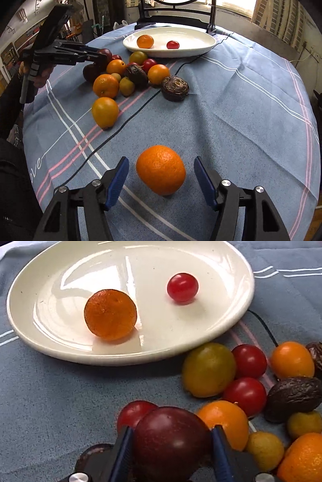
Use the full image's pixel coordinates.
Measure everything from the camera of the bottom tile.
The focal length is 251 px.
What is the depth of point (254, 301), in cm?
25.9
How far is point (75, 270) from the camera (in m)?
0.278
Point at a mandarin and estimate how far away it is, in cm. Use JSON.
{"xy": [111, 315], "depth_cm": 18.6}
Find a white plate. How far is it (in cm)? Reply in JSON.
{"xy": [215, 331], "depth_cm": 17.8}
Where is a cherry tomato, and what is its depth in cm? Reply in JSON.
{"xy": [183, 287], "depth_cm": 22.4}
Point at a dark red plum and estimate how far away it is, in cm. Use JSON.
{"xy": [171, 449], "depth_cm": 10.5}
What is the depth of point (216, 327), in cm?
18.1
